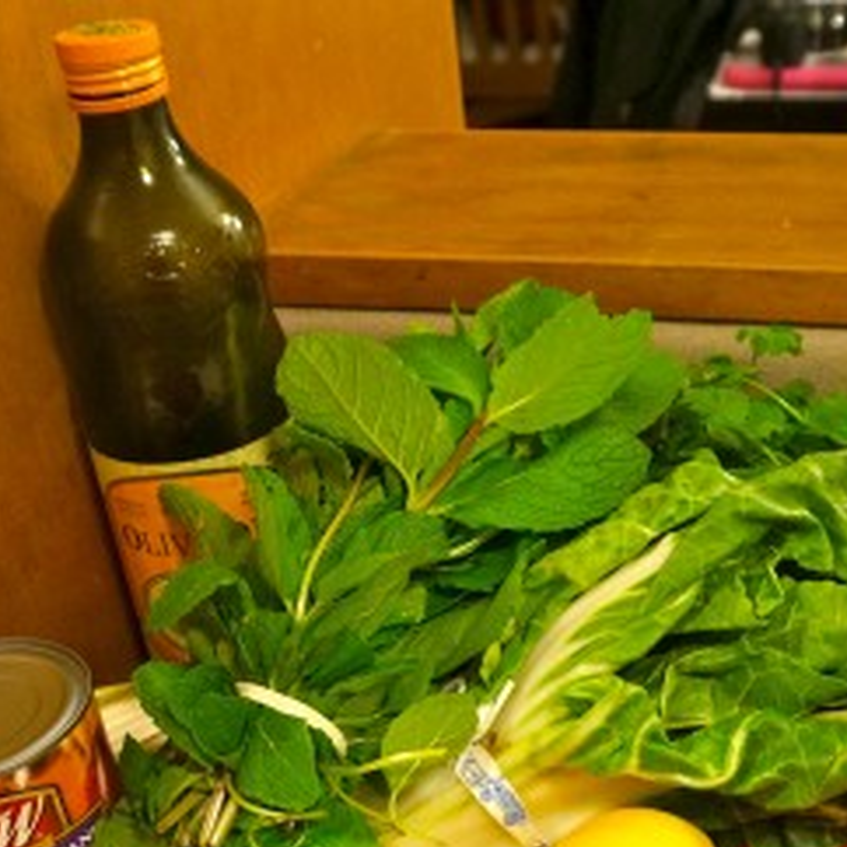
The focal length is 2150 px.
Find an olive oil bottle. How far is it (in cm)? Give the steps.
Pixel: (155, 306)
Edges: (120, 26), (176, 656)
Apparent size = √((176 − 120)² + (656 − 26)²) = 632 px
Real size ≈ 20.7 cm
Depth = focal length × real size ÷ apparent size = 2150 × 20.7 ÷ 632 = 70.4 cm
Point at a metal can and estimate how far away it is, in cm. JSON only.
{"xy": [1, 824], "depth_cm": 61.9}
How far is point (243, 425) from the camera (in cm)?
73.3
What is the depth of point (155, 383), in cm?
71.2
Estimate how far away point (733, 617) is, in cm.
68.3
